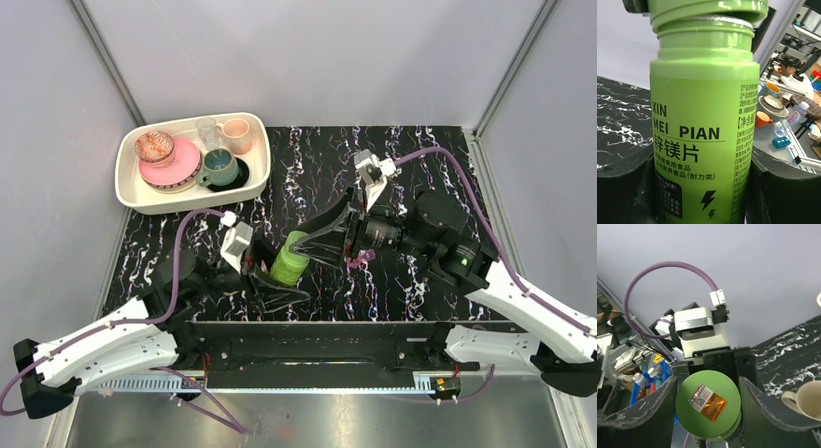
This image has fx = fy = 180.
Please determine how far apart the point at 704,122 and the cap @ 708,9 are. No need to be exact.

4 cm

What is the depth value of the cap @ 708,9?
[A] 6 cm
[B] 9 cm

[A]

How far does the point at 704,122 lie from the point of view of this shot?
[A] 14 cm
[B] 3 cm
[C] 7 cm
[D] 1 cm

[C]

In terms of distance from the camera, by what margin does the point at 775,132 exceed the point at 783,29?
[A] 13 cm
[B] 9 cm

[A]

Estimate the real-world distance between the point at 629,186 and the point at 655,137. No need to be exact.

2 cm

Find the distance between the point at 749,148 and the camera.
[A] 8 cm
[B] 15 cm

[A]

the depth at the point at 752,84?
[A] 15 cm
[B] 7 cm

[B]

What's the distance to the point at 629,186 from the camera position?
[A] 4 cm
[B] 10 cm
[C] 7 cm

[C]

